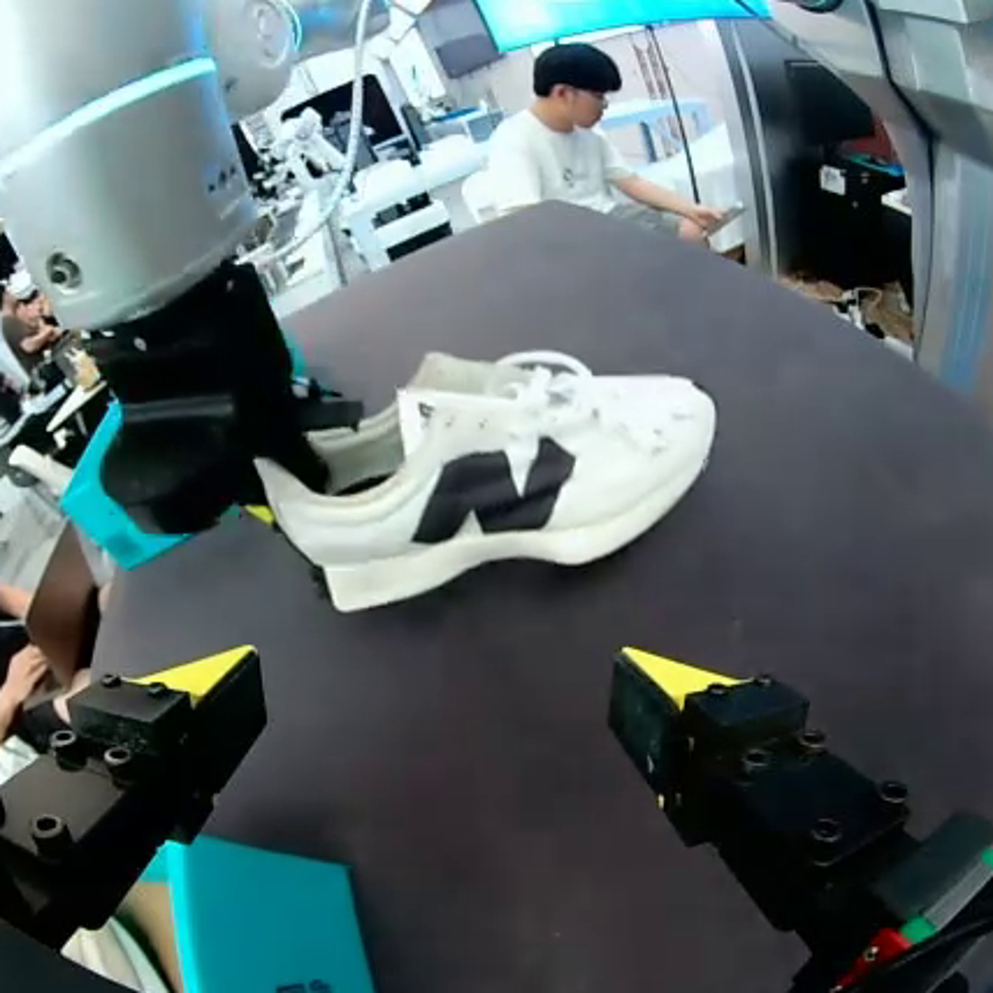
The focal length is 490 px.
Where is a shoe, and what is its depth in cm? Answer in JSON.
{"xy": [523, 458], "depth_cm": 26.4}
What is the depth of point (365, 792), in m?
0.272
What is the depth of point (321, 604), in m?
0.407
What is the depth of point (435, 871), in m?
0.219
